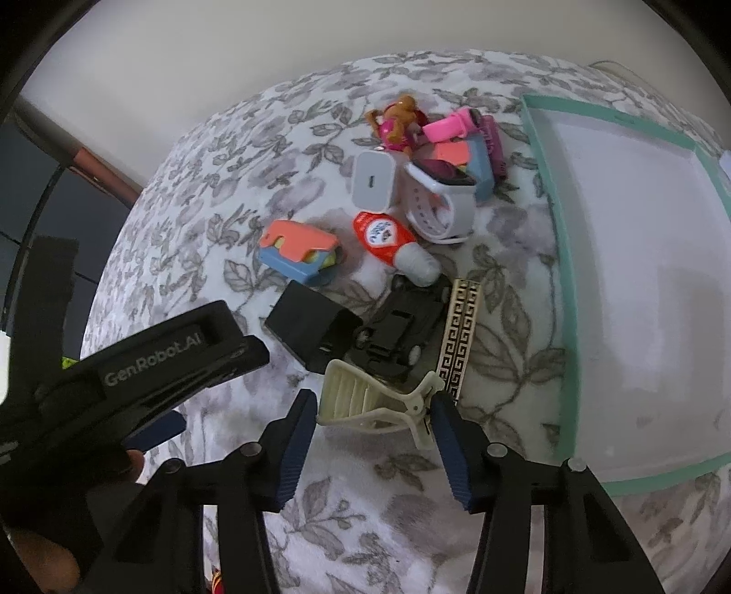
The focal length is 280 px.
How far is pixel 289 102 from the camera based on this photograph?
1.091 ft

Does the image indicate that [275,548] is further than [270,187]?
No

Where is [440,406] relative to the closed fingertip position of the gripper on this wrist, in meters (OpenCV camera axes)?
(0.025, -0.004, -0.028)

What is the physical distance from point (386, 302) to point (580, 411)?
0.131m

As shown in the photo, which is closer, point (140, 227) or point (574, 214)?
point (574, 214)

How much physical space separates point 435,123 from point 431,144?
42 mm

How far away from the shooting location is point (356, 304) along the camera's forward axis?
188mm

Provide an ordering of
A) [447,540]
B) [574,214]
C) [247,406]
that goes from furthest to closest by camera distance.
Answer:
[247,406] → [574,214] → [447,540]

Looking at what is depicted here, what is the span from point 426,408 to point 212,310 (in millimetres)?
132

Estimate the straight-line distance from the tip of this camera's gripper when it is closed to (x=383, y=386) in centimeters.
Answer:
1.2

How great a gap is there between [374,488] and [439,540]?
0.172ft

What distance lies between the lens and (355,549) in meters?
0.138

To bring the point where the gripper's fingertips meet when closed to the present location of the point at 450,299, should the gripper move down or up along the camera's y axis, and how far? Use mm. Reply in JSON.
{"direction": "up", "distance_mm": 49}

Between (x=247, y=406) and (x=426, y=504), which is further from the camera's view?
(x=247, y=406)

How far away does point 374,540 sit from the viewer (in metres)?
0.137

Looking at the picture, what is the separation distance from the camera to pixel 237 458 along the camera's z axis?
67mm

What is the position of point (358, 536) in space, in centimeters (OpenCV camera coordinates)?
(-0.8, 13.6, 14.0)

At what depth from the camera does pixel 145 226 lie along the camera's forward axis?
0.397m

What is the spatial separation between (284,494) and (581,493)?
0.266ft

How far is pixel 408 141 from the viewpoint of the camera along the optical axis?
195 mm

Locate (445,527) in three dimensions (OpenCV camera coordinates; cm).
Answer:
(4.3, 11.9, 12.7)

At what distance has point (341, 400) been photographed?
4.84 inches

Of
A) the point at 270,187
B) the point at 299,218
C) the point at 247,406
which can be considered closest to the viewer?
the point at 247,406

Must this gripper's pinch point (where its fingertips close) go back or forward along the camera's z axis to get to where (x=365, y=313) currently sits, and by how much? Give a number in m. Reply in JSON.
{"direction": "forward", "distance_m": 0.054}

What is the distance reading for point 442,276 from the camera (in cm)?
15.7

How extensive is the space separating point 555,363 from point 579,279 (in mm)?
55

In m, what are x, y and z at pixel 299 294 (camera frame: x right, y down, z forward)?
(-0.045, -0.017, 0.174)
